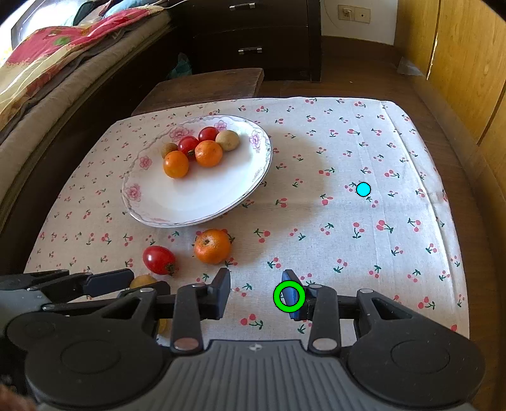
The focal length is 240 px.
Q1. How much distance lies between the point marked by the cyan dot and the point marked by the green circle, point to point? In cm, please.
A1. about 18.2 cm

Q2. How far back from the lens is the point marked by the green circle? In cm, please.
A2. about 11.1 cm

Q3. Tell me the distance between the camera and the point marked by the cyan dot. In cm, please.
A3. about 24.3 cm

